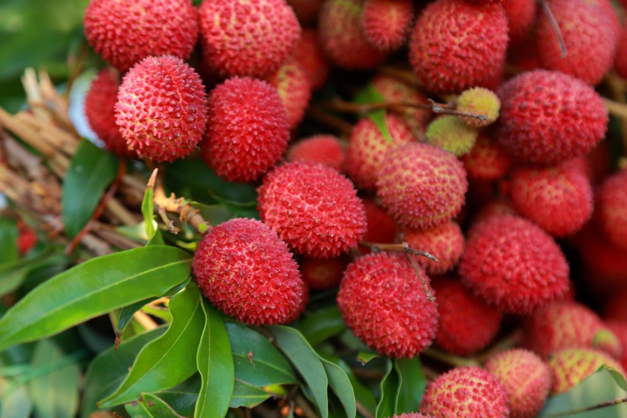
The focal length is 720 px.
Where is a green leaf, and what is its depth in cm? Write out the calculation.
Location: (166, 351)
Opposite edges: (109, 406), (200, 296)
Apparent size = sqrt((200 - 109)**2 + (406 - 296)**2) = 143 px
Real size ~ 4.1 cm
Distance = focal length * real size / apparent size = 720 * 4.1 / 143 = 20.6 cm
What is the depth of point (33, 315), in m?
0.19
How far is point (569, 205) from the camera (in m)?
0.25
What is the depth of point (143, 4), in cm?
22.9
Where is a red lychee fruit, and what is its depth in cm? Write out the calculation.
Location: (249, 273)
Opposite edges: (204, 236), (297, 316)
Apparent size = sqrt((297 - 204)**2 + (316 - 236)**2) = 123 px
Real size ~ 3.7 cm
Distance = focal length * real size / apparent size = 720 * 3.7 / 123 = 21.7 cm
